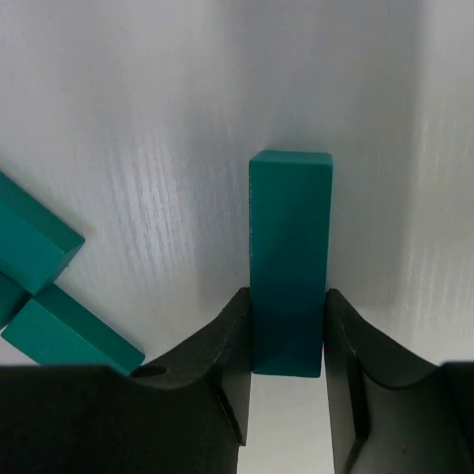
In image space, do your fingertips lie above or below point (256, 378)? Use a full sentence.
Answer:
The fingertips appear above point (256, 378) in the image.
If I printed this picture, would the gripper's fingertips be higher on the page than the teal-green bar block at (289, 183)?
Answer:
No.
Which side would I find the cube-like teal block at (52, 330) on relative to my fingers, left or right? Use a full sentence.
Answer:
The cube-like teal block at (52, 330) is positioned to the gripper's left.
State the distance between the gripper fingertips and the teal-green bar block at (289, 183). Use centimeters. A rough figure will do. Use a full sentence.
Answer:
Measured from the fingertips, the teal-green bar block at (289, 183) is 5 centimeters away.
